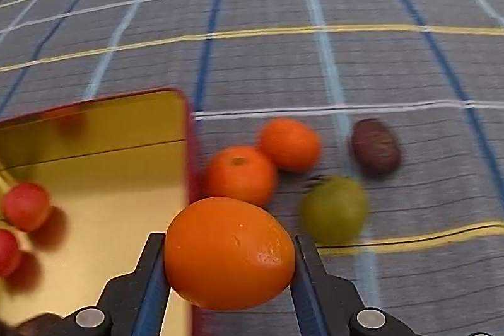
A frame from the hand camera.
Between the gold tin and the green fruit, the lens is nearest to the green fruit.
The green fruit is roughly 3.6 centimetres across.
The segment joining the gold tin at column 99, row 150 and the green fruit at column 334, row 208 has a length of 16.9 centimetres.
